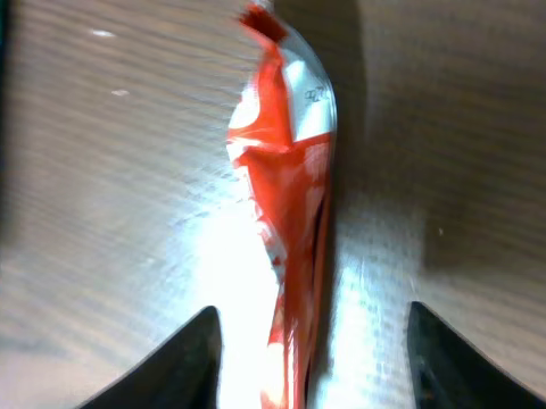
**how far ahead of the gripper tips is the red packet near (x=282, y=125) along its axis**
10 millimeters

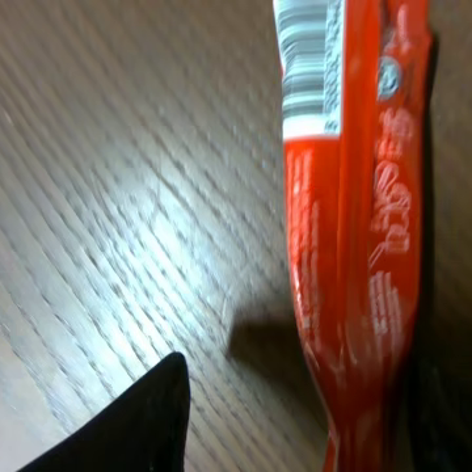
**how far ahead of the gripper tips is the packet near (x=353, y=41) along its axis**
19 millimeters

